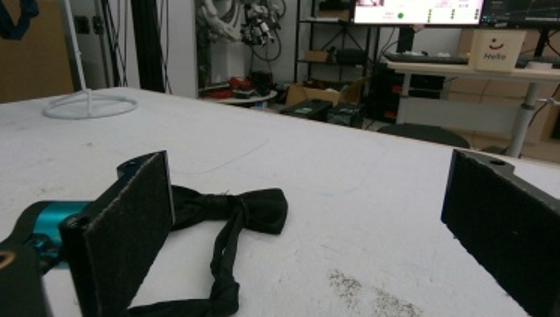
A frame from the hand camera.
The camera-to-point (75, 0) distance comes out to 196 cm.
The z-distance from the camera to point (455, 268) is 20 cm.
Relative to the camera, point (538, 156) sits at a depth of 209 cm.
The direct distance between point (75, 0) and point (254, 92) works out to 150 cm.
